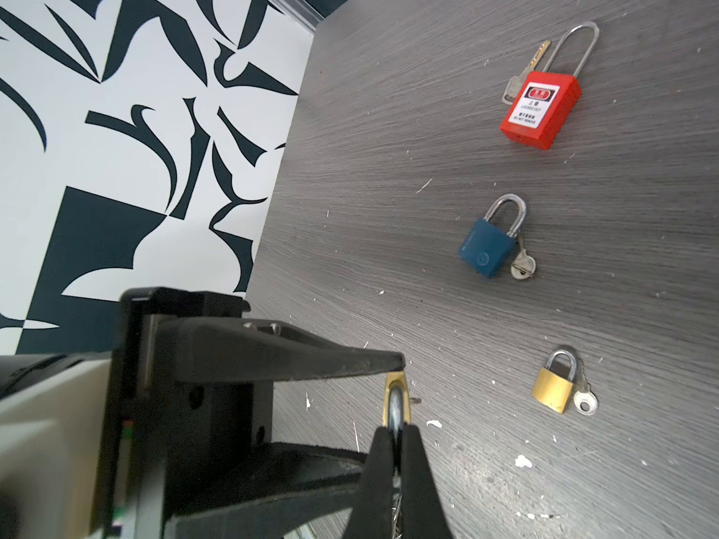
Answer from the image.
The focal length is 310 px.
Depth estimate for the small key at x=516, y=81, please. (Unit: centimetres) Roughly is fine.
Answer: 27
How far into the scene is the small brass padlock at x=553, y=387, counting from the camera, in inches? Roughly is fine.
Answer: 8
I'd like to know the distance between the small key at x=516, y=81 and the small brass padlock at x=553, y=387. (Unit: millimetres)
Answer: 238
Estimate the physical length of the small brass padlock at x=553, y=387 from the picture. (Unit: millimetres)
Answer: 36
